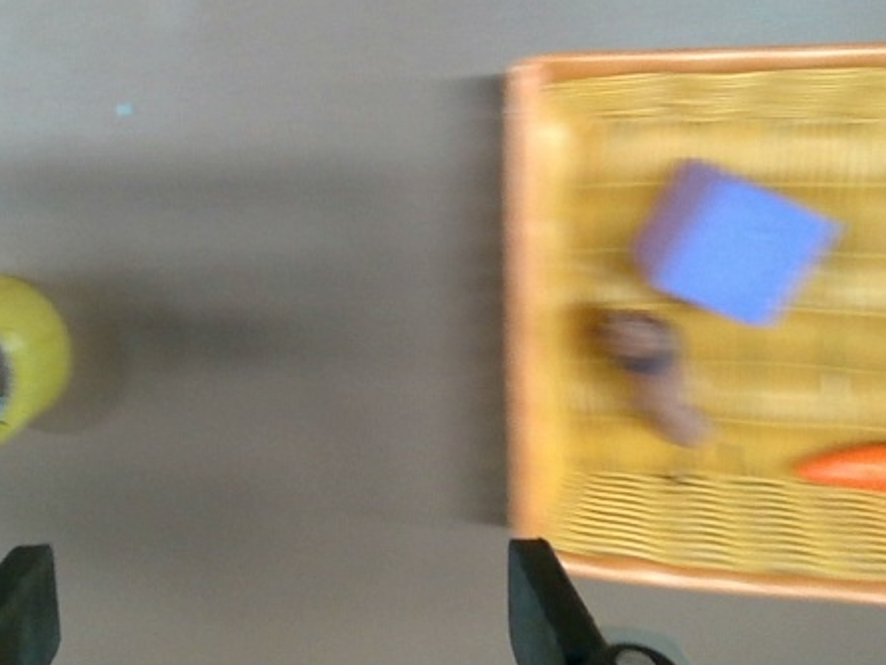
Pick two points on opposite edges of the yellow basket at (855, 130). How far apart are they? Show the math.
True size ~ 28.2 cm
Edges: (737, 50), (737, 590)
Apparent size = 590 - 50 = 540 px
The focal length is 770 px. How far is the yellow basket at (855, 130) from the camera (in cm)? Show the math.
Distance = focal length * true size / apparent size = 770 * 28.2 / 540 = 40.2 cm
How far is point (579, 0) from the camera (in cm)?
42.6
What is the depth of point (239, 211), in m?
0.490
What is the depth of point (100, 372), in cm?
53.4
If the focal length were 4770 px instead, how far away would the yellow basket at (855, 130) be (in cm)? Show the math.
Distance = focal length * true size / apparent size = 4770 * 28.2 / 540 = 249.1 cm
